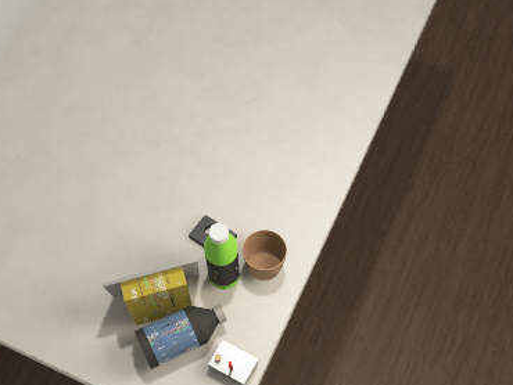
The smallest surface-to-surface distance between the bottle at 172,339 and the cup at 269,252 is 0.080 m.
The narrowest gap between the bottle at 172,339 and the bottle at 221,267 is 0.043 m.
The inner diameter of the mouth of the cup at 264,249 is 0.072 m.
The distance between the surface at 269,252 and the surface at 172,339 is 0.245 m.
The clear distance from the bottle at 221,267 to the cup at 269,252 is 0.008 m.
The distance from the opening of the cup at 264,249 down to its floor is 0.060 m.
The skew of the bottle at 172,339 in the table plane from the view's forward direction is 64°.
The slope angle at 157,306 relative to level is 90°.
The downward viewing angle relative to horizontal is 60°.
